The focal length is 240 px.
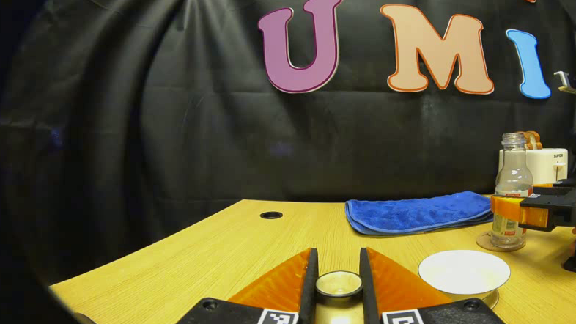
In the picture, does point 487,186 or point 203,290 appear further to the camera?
point 487,186

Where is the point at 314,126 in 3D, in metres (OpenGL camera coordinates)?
(0.071, 0.109, -0.624)

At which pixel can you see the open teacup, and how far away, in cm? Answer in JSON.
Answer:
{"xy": [340, 285], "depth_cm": 10.5}

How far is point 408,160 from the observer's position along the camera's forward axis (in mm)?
562

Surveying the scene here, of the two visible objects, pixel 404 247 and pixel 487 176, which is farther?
pixel 487 176

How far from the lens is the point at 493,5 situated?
1.267 ft

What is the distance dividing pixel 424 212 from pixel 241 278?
0.349 metres

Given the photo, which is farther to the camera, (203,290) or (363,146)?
(363,146)

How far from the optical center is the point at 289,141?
650 mm

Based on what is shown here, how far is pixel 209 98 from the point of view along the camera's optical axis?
0.627 meters

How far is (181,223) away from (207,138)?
28.1cm

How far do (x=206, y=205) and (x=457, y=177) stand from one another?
715 millimetres

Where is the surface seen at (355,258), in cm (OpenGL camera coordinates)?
(8.8, -15.7, -29.9)

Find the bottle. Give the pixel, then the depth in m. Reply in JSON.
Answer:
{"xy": [511, 188], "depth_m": 0.199}

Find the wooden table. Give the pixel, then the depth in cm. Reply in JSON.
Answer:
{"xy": [223, 246], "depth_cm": 35.3}

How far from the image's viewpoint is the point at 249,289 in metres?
0.099

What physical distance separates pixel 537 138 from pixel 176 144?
0.923 m

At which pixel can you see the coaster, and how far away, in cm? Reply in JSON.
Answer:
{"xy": [483, 241], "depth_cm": 25.1}

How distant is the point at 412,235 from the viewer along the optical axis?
1.129ft

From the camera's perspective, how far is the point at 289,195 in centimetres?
67.4

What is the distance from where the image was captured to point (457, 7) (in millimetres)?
439
